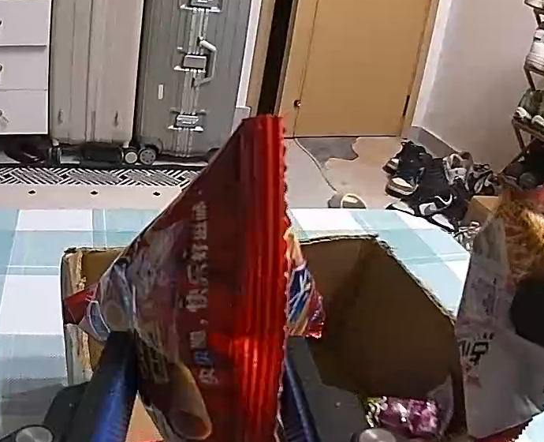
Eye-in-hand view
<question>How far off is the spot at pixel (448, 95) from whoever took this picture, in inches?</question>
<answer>96.1in</answer>
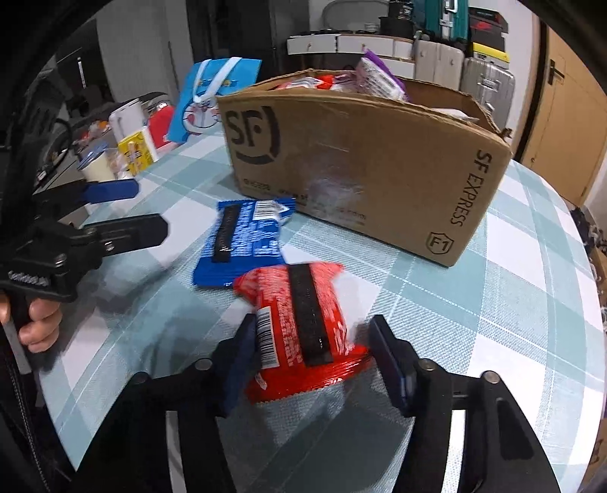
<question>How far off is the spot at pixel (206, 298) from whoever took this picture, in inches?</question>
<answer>5.8in</answer>
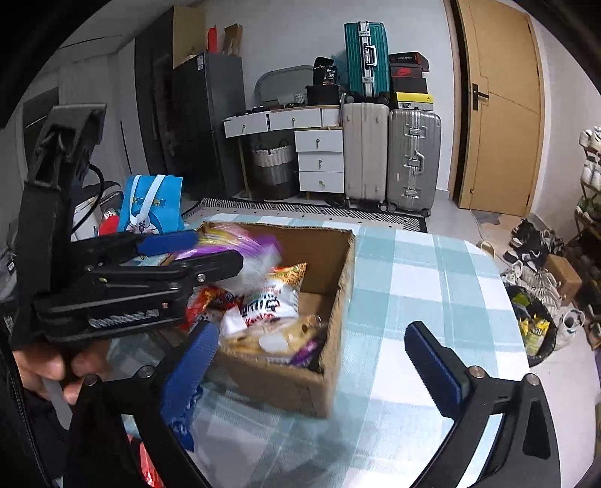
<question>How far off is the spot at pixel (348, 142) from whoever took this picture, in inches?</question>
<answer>54.8in</answer>
